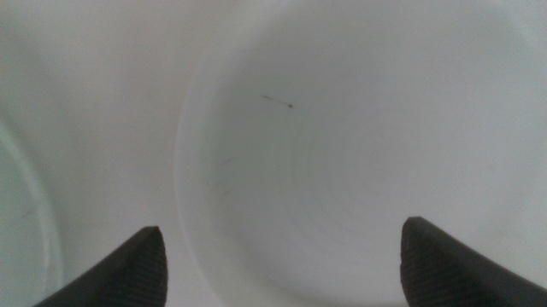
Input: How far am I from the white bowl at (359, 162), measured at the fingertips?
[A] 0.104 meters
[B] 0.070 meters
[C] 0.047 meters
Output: B
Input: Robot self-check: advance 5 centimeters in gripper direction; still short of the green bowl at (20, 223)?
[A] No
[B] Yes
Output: A
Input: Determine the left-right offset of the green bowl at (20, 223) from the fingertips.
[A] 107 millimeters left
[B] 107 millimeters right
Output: A
